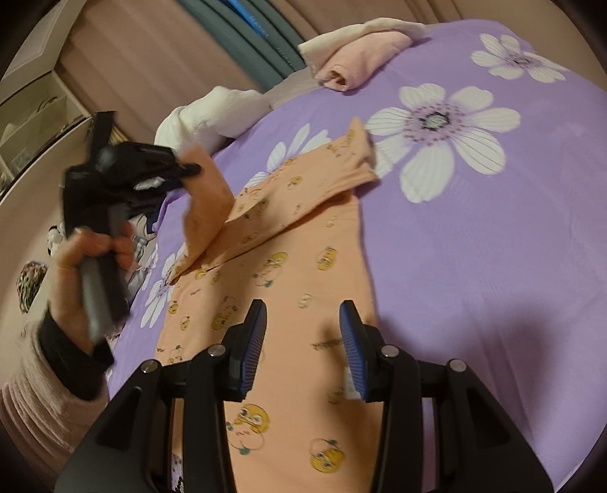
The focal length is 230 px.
> What depth would a depth sensor at the camera report for pixel <208, 71> (inches)?
Pixel <208, 71> sits about 39.4 inches away.
> Which object, pixel <331, 301> or pixel <355, 345>, has more distance to the camera?
Pixel <331, 301> is further away.
> Need depth of pixel <225, 128> from the camera. Use inches.
Maybe 20.5 inches.
> How far are pixel <281, 261> and pixel <355, 345> from each other (inches)?
Close to 6.8 inches.
> From the camera, how far is pixel <281, 261> (inches)?
Its depth is about 9.8 inches.
